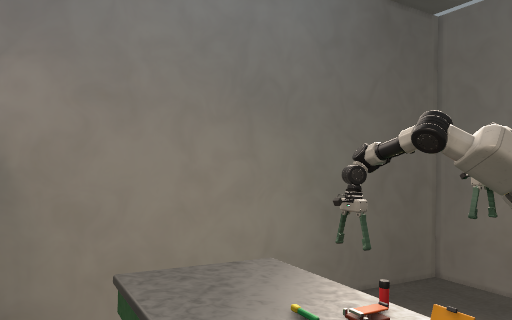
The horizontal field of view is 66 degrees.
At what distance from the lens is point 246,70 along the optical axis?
375.6 cm

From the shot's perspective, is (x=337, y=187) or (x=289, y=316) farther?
(x=337, y=187)

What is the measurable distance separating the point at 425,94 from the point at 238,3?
276.5 cm

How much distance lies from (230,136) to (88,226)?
1420 millimetres

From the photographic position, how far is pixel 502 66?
14.707 feet

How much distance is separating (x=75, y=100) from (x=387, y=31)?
11.715 feet

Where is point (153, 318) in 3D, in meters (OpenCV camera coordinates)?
(-0.348, 0.538, 1.345)

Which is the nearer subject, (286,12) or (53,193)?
(53,193)

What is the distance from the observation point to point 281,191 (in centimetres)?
394.3

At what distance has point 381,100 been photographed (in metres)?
4.665

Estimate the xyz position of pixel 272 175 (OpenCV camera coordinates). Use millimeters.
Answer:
(162, 152, 3891)

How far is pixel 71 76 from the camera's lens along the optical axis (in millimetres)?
2995

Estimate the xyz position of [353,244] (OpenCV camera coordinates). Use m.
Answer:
(1.087, 0.942, 4.420)

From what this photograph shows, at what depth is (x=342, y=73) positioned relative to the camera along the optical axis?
4.362m

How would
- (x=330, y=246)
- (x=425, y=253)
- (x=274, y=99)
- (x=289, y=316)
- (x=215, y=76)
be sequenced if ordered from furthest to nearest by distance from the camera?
1. (x=425, y=253)
2. (x=330, y=246)
3. (x=274, y=99)
4. (x=215, y=76)
5. (x=289, y=316)

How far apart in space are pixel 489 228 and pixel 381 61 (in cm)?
229.0

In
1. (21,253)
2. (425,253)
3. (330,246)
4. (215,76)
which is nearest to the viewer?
(21,253)

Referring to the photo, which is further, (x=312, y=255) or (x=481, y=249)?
(x=481, y=249)

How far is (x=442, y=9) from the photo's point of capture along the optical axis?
16.358 ft

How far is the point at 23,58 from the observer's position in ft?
9.313

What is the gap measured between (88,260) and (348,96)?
3.063 metres

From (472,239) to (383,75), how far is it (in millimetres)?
2219

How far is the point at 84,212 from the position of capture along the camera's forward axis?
119.36 inches
